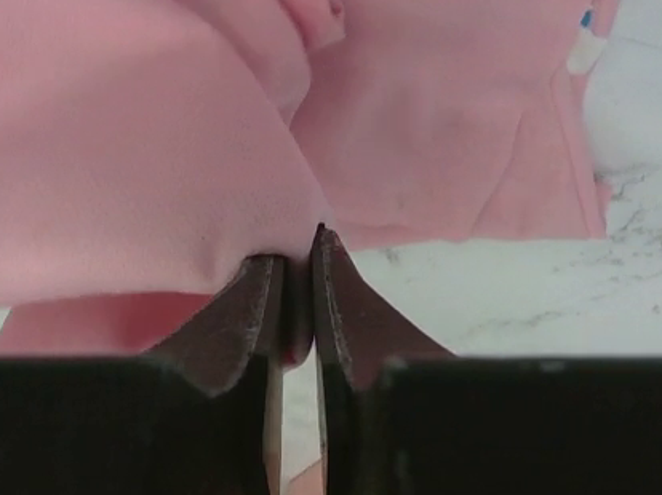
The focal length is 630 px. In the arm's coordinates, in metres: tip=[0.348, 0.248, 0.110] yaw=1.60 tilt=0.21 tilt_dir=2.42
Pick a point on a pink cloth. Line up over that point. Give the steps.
Pink cloth: pixel (184, 19)
Where the gripper would land: (269, 85)
Gap right in the image ≈ -0.023 m
Gap up in the image ≈ 0.031 m
Image right, in the arm's axes = (cos(yaw), sin(yaw)) = (cos(1.60), sin(1.60)) = (-0.029, 1.000)
Image up, in the arm's axes = (-sin(yaw), cos(yaw)) = (-1.000, -0.029)
Move = gap right × image right + gap up × image up = -0.023 × (-0.029, 1.000) + 0.031 × (-1.000, -0.029) = (-0.030, -0.024) m
Goal = tip + move = (0.348, 0.248) + (-0.030, -0.024) = (0.318, 0.224) m
Distance to move = √((-0.030)² + (-0.024)²) = 0.038 m
Lined up to begin with (within 0.02 m)? 0.038 ≥ 0.02, so no
